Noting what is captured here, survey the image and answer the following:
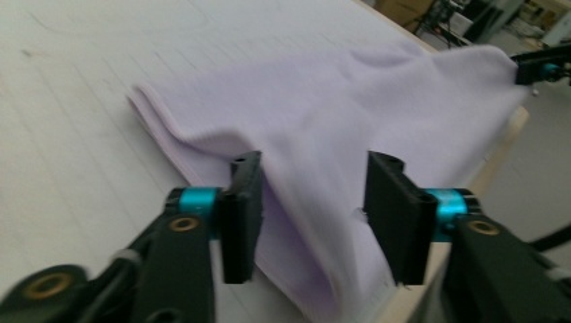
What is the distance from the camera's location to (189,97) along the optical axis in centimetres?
20.0

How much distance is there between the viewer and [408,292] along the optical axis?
163mm

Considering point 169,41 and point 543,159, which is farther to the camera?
point 543,159

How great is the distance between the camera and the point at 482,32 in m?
2.867

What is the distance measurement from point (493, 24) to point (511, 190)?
6.861 feet

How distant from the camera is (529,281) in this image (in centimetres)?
5.3

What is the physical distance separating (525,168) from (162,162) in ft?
7.487

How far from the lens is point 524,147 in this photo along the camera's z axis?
202.3 cm

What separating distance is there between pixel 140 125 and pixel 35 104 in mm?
57

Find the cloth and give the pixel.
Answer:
(337, 101)

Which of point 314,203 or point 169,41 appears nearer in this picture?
point 314,203

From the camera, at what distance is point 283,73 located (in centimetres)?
26.3

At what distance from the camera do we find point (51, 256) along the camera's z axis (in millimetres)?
122

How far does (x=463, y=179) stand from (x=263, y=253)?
0.684ft

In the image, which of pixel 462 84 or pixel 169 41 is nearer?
pixel 169 41

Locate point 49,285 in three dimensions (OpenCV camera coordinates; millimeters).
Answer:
(-42, 22, 52)

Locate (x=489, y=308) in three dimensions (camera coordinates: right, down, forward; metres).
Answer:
(0.037, 0.027, 0.053)

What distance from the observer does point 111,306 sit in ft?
0.181
